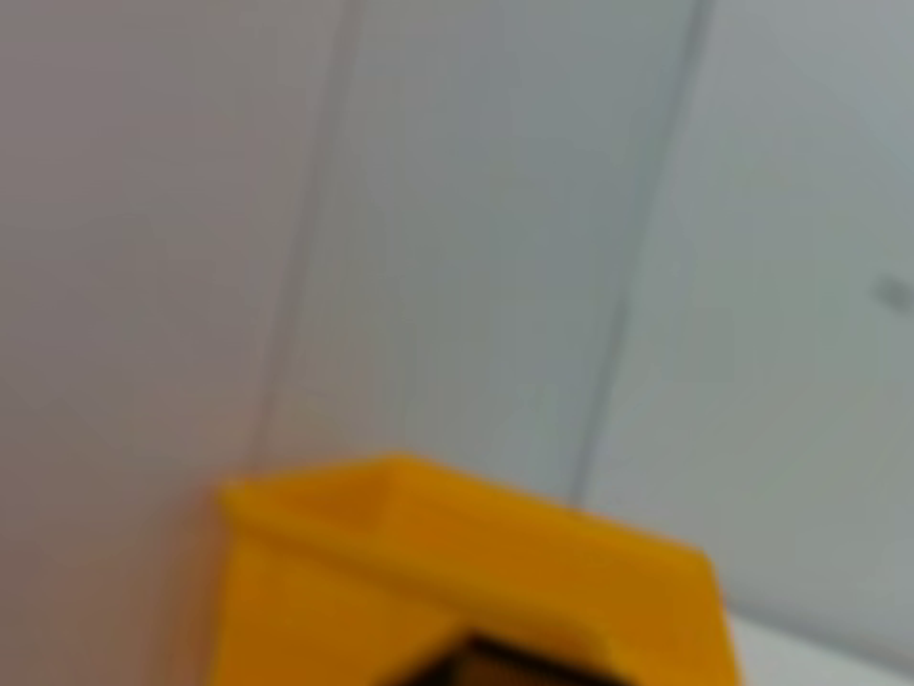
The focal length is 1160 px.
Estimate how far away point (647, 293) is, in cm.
89.3
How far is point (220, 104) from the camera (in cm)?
46.4
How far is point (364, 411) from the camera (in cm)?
61.5
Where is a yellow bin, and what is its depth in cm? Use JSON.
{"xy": [371, 562], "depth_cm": 47.4}
